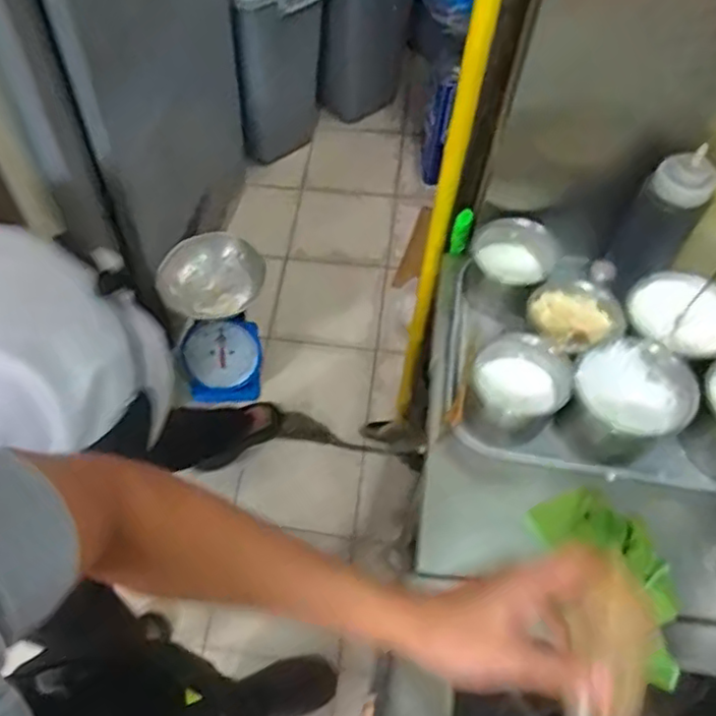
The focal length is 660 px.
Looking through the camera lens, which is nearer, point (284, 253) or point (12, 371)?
point (12, 371)

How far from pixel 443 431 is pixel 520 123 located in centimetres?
41.3

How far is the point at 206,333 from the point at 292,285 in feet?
1.425

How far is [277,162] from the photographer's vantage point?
7.471ft

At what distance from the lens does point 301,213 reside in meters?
2.138

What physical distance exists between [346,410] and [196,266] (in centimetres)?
55.4

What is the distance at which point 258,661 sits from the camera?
1.331 metres

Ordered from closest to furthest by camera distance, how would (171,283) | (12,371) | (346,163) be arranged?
(12,371) → (171,283) → (346,163)

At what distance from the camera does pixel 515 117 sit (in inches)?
36.65

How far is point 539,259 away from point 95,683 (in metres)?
0.826

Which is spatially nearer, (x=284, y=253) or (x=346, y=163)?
(x=284, y=253)

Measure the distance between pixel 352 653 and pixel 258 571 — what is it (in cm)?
106.9

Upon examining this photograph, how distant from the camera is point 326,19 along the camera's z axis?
205.5 centimetres

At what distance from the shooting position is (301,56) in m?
2.131

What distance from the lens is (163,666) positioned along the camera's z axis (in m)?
0.564

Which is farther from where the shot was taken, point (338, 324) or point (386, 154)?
point (386, 154)

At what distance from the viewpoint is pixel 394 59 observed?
2.306 meters

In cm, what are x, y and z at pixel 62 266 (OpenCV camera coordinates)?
(-30.2, -9.0, 65.2)

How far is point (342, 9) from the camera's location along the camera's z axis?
2060mm

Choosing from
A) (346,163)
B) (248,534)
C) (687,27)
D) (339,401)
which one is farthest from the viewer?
(346,163)

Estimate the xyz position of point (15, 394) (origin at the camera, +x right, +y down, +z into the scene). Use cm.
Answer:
(-31.7, 3.4, 57.4)

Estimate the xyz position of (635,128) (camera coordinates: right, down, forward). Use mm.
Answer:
(343, -283, 936)

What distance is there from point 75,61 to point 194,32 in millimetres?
567
